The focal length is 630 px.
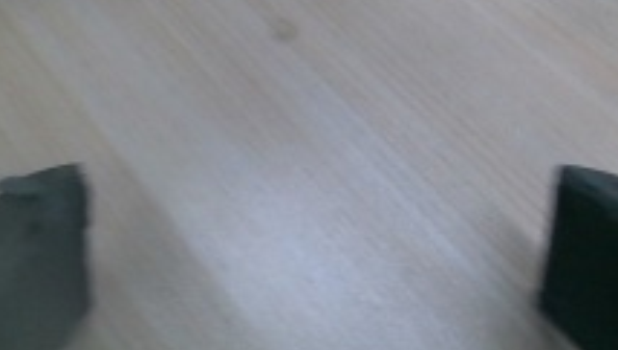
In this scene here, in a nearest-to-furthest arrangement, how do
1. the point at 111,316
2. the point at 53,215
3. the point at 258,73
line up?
1. the point at 53,215
2. the point at 111,316
3. the point at 258,73

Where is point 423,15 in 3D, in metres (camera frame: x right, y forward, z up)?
(0.024, 0.133, 0.033)

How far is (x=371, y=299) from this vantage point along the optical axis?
0.10 m

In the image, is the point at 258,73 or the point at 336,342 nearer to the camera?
the point at 336,342

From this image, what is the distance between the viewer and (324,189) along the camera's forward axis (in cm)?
11.3

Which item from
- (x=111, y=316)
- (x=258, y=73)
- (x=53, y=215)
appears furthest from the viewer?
(x=258, y=73)

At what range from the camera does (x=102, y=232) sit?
0.11 meters

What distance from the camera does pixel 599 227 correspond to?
0.08 m

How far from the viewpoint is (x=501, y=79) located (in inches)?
4.98

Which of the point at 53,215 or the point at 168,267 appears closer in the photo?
the point at 53,215

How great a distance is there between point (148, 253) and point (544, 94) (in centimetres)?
8.1

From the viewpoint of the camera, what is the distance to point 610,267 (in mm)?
78

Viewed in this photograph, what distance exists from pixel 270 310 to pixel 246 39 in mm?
57

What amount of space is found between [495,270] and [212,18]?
0.243 feet

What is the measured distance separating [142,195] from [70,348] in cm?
2.8

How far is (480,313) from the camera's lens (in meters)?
0.10

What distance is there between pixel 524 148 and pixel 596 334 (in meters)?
0.04

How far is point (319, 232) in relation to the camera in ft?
0.36

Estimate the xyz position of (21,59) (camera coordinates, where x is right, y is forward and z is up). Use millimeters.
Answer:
(-59, 123, 24)

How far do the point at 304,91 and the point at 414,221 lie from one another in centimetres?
3.3

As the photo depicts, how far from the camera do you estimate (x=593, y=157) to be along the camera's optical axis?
11.9 centimetres

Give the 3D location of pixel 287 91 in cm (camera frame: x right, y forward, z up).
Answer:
(-0.4, 12.2, 1.6)
